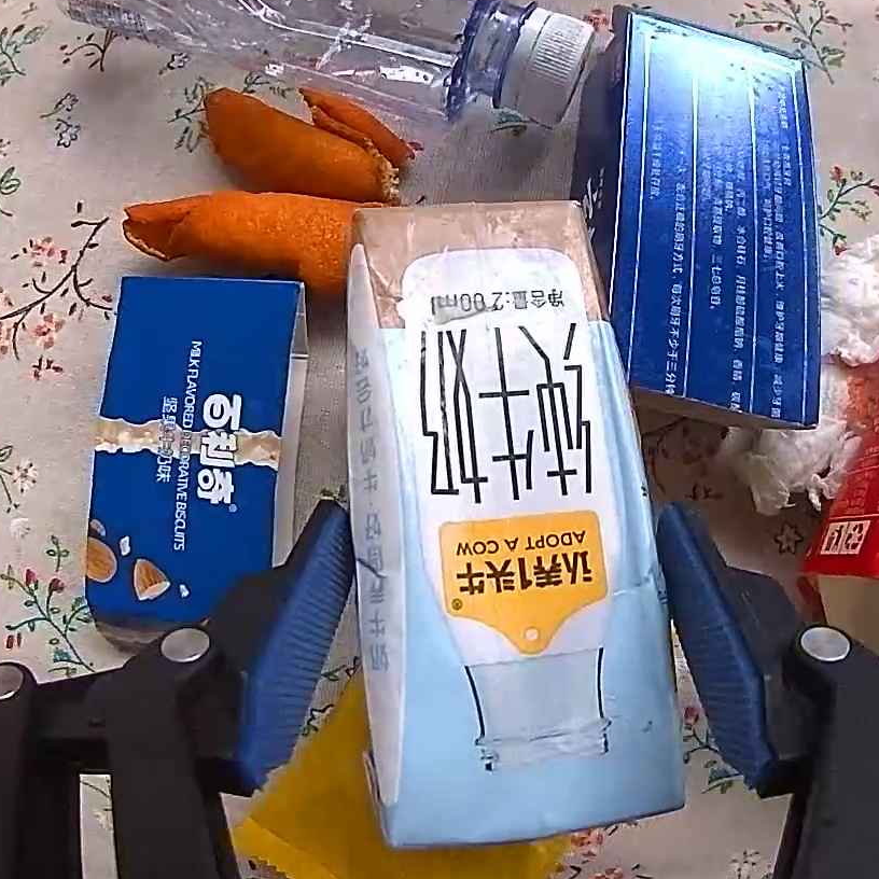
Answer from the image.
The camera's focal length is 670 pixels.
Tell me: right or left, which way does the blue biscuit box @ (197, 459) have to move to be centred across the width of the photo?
Right.
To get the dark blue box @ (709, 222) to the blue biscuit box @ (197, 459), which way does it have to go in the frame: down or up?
Down.
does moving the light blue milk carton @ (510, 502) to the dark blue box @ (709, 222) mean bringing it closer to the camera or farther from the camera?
Farther.
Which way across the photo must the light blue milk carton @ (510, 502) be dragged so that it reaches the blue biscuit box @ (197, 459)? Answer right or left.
Left.
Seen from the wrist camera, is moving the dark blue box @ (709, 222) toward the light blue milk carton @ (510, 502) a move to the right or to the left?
Left.
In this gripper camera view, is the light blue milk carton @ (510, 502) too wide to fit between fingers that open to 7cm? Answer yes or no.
No.
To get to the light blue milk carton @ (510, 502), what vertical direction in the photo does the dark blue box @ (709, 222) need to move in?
Down.
